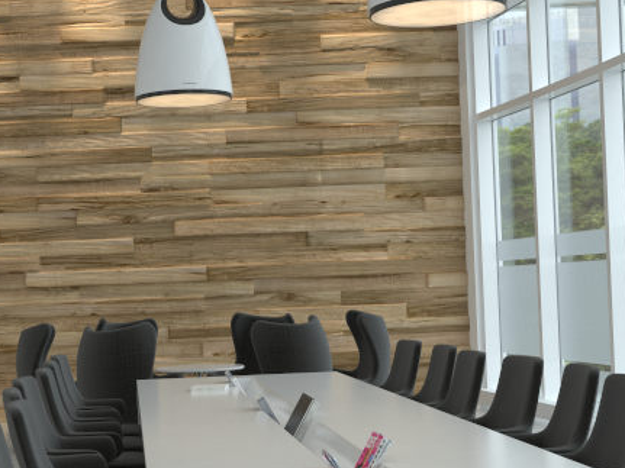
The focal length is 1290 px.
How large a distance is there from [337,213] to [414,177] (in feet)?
3.12

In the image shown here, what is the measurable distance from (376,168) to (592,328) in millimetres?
3483

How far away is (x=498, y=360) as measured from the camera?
14.3m

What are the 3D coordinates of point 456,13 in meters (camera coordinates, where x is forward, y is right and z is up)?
(8.37, 0.90, 1.40)

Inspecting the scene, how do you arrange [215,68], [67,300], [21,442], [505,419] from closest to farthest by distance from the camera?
1. [21,442]
2. [505,419]
3. [215,68]
4. [67,300]

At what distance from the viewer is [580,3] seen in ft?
39.8

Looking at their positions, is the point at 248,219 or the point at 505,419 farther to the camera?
the point at 248,219

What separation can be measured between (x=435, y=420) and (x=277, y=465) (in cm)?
154

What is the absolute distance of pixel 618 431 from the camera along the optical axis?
539 centimetres

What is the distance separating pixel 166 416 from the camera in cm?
662

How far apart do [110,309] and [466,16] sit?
6.87 meters

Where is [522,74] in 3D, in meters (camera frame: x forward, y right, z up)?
(13.53, 2.14, 1.63)

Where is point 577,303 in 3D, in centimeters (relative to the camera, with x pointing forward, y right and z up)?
(1235, 247, -66)

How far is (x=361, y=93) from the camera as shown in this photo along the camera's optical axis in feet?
47.8

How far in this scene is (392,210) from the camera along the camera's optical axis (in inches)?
573

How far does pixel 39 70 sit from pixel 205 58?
3.68 m

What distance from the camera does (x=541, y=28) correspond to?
509 inches

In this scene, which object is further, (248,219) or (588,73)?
(248,219)

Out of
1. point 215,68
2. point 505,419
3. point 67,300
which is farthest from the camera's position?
point 67,300

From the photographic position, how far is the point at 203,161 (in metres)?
14.3

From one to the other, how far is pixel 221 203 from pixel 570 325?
4.11m

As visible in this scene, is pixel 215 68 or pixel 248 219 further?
pixel 248 219

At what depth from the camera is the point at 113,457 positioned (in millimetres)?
6813
